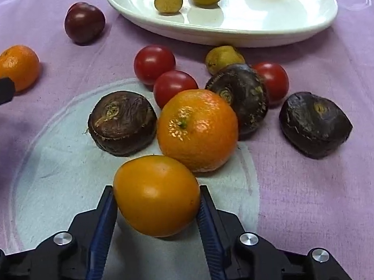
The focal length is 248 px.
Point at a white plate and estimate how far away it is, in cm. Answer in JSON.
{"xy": [276, 18], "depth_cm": 21.0}
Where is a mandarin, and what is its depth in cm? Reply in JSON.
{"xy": [198, 130], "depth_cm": 11.5}
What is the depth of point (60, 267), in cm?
6.3
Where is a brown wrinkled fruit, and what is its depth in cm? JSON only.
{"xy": [122, 123], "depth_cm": 14.1}
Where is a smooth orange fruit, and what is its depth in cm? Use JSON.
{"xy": [157, 195], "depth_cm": 9.7}
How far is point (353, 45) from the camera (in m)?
0.180
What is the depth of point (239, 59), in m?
0.161
